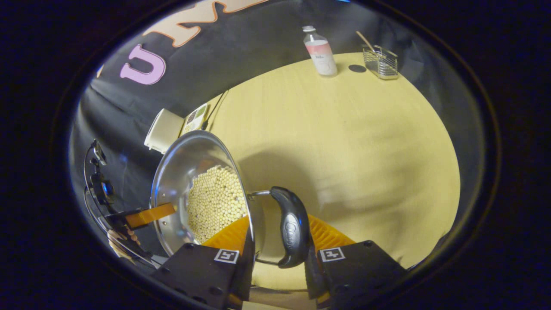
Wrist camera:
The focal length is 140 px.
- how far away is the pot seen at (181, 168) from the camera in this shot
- About 22.7 centimetres
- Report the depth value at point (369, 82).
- About 24.7 centimetres
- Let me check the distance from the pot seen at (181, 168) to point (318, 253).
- About 27.4 centimetres
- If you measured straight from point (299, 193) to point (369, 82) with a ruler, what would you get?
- About 36.2 centimetres
